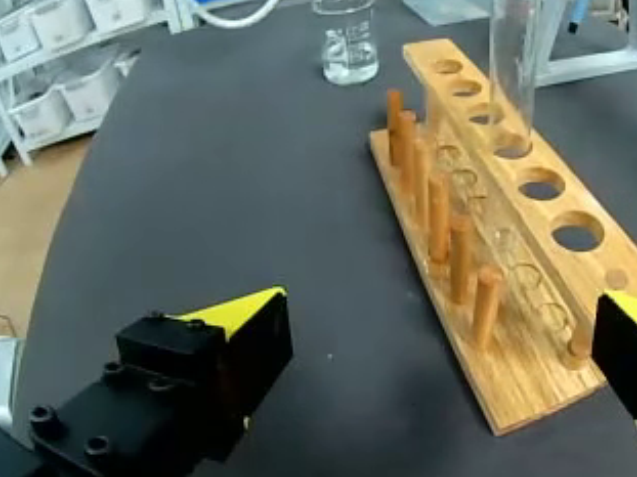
The z-distance from the camera to the surface at 250,160 is 0.365 meters.
The estimated depth of the surface at 463,127 from the camera is 0.203 meters.
Relative to the camera, the surface at 416,420 sits at a depth of 0.196 meters.
From the lens, the surface at 533,236 is about 0.150 meters away.
The distance from the camera to the surface at 269,435 is 0.207 meters.
The camera is separated from the surface at 287,21 by 0.597 meters.
A straight line from the surface at 416,420 to the surface at 463,127 would be 0.149 meters long.
